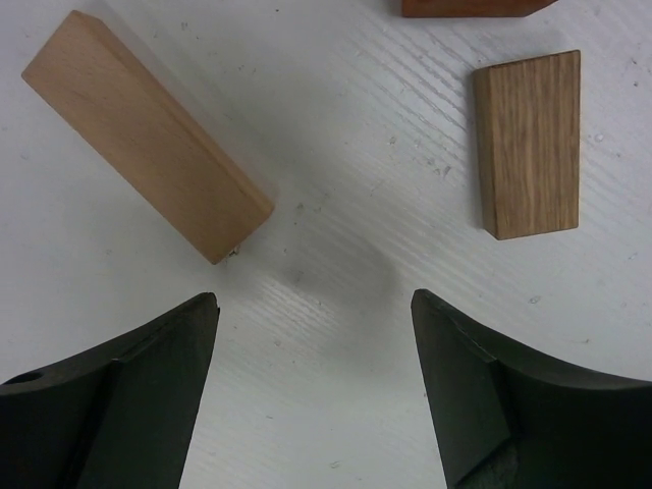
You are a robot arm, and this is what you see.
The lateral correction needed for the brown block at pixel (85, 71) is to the left.
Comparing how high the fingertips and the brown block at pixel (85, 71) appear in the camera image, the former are lower.
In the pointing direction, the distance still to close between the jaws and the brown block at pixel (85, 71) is 45 mm.
